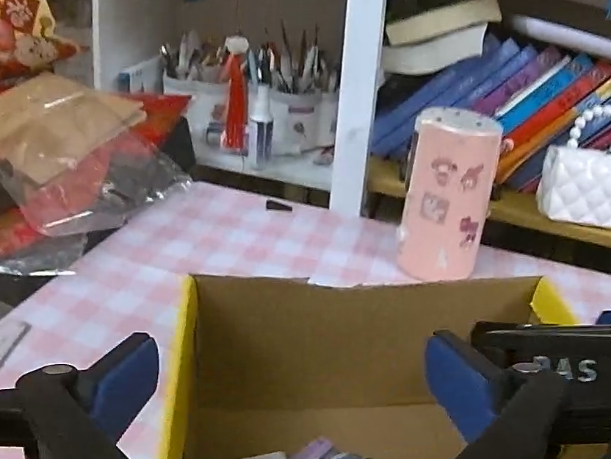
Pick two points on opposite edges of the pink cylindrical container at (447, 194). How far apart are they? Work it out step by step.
Real span ≈ 8.1 cm
Opposite edges: (407, 189), (488, 202)
Apparent span = √((488 − 407)² + (202 − 189)²) = 82 px
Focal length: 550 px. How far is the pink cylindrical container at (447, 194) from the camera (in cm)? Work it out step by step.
Distance from the camera = focal length × real span ÷ apparent span = 550 × 8.1 ÷ 82 = 54.3 cm
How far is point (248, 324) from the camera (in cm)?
33.5
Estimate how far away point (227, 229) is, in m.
0.61
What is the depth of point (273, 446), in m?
0.35
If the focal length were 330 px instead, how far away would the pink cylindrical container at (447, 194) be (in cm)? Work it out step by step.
Distance from the camera = focal length × real span ÷ apparent span = 330 × 8.1 ÷ 82 = 32.6 cm
